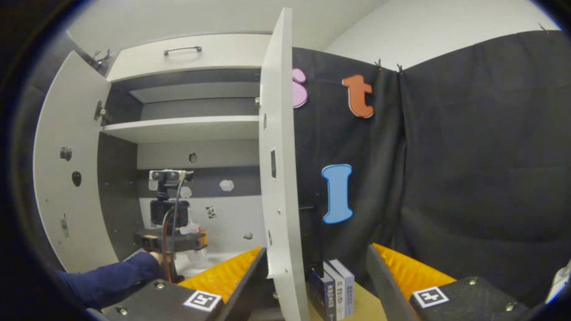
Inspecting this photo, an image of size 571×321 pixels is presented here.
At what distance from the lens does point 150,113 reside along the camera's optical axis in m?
0.644

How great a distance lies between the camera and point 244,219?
0.738 m

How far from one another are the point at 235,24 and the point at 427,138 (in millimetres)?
2099

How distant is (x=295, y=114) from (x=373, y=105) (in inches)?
16.84

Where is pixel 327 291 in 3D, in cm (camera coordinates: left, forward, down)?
(-11.2, 47.9, 45.5)

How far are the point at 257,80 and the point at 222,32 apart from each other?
0.210 meters

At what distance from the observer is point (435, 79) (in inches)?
29.58

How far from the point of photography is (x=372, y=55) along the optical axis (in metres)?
1.307

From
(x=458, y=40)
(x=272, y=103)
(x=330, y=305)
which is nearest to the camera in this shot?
(x=272, y=103)

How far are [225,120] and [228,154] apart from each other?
0.981 feet

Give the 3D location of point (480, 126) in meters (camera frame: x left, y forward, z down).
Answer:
(-0.824, 0.540, -0.179)

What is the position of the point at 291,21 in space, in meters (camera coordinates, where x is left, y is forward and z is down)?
(0.001, 0.234, -0.239)

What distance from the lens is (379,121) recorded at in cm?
92.1

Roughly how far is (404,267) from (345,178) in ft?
2.637

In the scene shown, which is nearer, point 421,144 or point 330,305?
point 330,305

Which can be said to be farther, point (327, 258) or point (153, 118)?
point (327, 258)

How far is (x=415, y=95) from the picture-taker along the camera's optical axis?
0.882 m

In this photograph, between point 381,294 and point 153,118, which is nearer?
point 381,294

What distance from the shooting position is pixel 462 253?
532 mm

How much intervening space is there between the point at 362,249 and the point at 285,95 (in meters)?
0.979

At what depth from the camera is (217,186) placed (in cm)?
72.9

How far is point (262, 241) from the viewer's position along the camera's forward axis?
29.00 inches

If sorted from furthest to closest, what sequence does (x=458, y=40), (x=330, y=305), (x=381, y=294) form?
(x=458, y=40) > (x=330, y=305) > (x=381, y=294)
